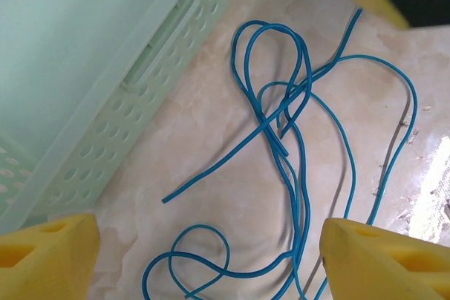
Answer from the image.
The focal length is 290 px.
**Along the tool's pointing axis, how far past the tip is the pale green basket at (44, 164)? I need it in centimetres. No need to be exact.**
4

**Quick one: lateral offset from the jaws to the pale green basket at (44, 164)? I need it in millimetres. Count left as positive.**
71

